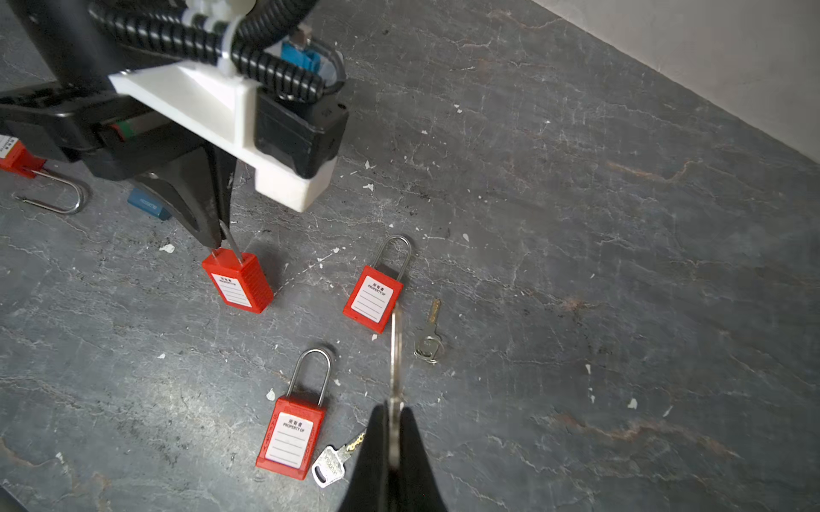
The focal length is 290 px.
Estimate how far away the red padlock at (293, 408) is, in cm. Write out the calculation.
Physical size ≈ 3.9 cm
Edge pixels: (275, 403), (323, 418)
Size in the image = √((323 − 275)² + (418 − 403)²) = 50 px
Distance = focal length × physical size / size in the image = 290 × 3.9 / 50 = 22.6 cm
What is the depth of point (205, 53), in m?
0.103
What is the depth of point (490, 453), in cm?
24.5
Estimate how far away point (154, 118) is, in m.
0.138
